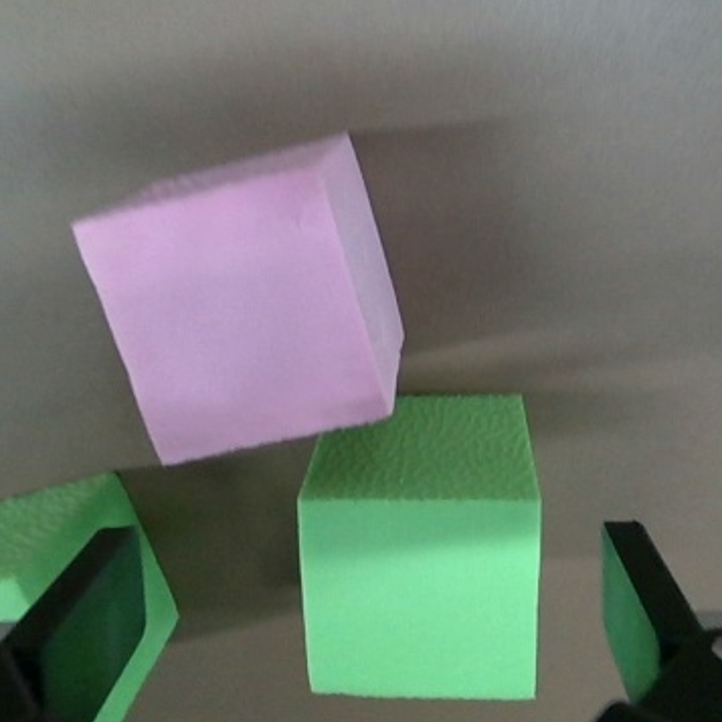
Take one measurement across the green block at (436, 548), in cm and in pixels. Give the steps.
Physical size ≈ 6.0 cm
Opposite edges: (300, 548), (538, 548)
Size in the image = 538 − 300 = 238 px
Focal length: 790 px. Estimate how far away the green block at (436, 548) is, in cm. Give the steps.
Depth = focal length × physical size / size in the image = 790 × 6.0 / 238 = 19.9 cm
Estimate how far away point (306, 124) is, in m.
0.227
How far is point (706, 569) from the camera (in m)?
0.258
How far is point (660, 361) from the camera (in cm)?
24.0
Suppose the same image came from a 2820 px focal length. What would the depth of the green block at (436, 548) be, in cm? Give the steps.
Depth = focal length × physical size / size in the image = 2820 × 6.0 / 238 = 71.1 cm
